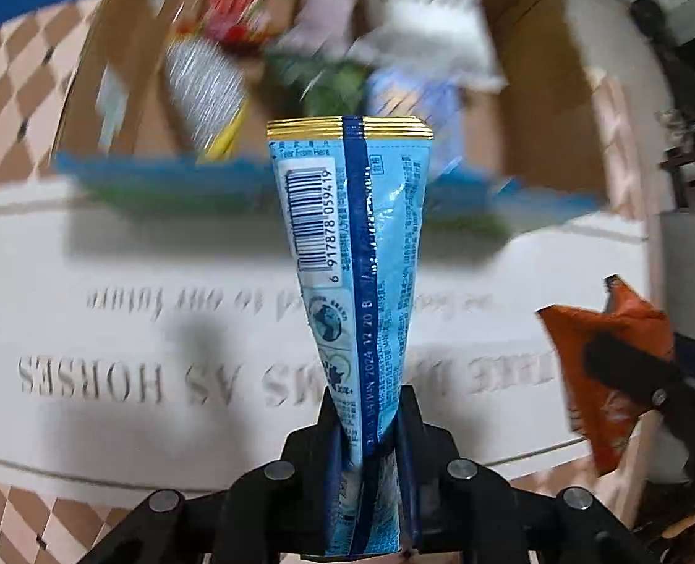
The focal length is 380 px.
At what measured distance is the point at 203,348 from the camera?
240mm

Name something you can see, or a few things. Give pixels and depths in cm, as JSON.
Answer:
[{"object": "long blue snack packet", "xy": [357, 262], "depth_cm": 7.7}]

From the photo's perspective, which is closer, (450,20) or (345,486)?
(345,486)

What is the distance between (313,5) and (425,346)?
10.82 inches

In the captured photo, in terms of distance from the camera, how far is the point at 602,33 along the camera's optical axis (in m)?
1.308

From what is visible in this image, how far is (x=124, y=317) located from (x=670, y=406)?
323mm

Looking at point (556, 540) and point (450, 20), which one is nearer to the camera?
point (556, 540)

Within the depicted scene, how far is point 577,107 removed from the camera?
20.6cm

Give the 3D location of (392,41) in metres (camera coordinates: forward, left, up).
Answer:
(0.243, -0.031, 0.182)

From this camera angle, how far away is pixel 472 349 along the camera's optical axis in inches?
11.03

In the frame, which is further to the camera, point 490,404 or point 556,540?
point 490,404

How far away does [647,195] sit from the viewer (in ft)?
1.128

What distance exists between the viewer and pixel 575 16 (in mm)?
1268

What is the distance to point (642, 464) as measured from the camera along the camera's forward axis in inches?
12.77

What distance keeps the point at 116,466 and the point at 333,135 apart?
0.275 meters

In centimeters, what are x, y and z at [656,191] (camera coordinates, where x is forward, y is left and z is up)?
(126.6, -139.1, 43.1)

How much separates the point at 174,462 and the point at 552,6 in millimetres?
448

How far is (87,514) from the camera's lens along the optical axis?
0.674 feet
